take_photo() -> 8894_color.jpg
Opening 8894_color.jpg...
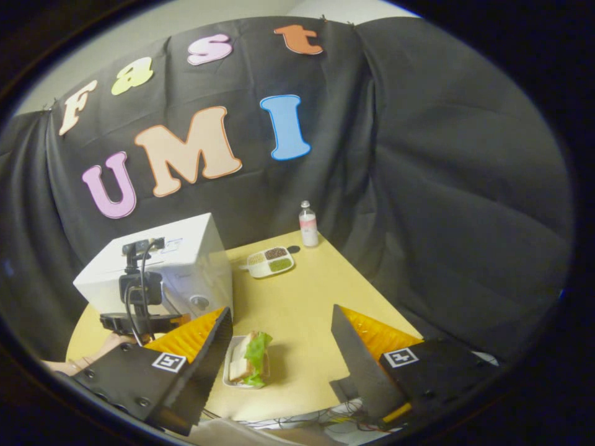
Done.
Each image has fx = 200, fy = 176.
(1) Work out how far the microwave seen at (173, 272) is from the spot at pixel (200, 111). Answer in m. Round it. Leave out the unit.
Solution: 0.64
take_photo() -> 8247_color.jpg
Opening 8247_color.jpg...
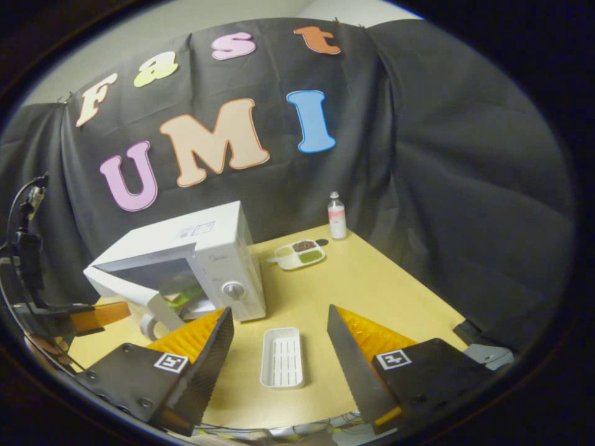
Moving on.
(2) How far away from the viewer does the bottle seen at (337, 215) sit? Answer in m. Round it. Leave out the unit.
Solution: 0.68
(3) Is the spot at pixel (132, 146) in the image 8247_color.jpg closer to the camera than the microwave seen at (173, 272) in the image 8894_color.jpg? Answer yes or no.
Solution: no
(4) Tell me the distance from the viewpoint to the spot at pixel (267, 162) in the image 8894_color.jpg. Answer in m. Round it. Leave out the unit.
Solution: 0.73
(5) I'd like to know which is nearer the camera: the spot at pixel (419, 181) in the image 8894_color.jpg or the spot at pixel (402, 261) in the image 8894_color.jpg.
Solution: spot at pixel (419, 181) in the image 8894_color.jpg
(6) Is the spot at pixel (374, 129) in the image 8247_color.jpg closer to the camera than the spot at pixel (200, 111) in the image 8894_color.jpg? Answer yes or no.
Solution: no
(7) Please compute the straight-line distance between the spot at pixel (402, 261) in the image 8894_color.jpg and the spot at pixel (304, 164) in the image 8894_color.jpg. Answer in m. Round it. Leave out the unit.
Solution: 0.69
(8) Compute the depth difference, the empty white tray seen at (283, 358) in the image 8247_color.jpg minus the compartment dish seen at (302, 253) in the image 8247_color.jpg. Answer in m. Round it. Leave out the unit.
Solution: -0.37
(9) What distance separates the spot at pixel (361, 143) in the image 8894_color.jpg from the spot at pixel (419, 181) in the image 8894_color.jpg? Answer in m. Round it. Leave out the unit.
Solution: 0.32
